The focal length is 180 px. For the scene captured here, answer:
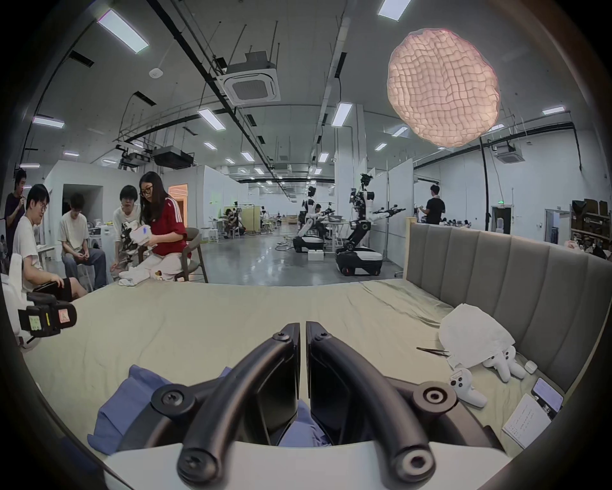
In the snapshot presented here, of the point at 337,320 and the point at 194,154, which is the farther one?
the point at 194,154

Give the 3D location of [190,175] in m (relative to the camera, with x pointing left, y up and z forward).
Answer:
(4.576, 2.765, 5.900)

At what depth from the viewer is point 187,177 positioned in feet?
19.371

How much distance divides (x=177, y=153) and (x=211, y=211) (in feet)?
8.851

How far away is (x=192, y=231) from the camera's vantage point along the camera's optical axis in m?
1.482

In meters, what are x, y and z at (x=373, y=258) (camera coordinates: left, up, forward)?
(-0.972, -0.190, 2.524)

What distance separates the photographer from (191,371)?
33.0 cm

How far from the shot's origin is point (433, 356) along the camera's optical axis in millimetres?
379

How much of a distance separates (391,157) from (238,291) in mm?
8349

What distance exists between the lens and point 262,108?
522.7 centimetres

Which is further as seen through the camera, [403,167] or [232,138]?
[232,138]

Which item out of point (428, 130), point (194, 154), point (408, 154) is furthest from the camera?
point (408, 154)

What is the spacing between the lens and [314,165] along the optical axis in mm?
7259

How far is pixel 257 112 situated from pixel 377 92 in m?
4.259

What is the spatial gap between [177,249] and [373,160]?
305.36 inches

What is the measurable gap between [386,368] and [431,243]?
67.6cm

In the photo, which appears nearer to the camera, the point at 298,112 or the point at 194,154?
the point at 298,112

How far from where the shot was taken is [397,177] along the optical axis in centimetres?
271.7

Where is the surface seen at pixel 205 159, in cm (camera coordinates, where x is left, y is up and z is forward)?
(440.6, 377.3, 655.5)

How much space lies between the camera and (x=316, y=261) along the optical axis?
342.2 centimetres

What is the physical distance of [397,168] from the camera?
8.876 ft

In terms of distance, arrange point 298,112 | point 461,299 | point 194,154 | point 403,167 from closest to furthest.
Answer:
point 461,299 < point 403,167 < point 298,112 < point 194,154

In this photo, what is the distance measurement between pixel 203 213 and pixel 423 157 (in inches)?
363.64
